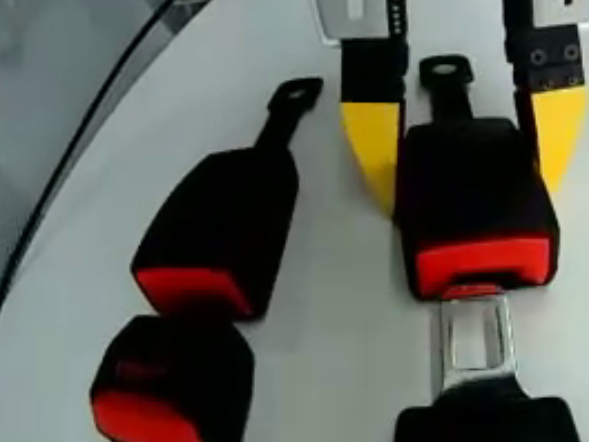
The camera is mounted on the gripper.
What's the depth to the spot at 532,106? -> Approx. 148 millimeters.
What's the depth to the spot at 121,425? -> Approx. 134 millimeters.
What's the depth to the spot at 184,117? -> Approx. 305 millimeters.
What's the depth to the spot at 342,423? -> Approx. 138 millimeters.
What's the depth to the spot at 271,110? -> Approx. 265 millimeters.
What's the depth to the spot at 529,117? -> Approx. 152 millimeters.
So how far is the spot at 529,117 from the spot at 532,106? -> Approx. 5 millimeters.
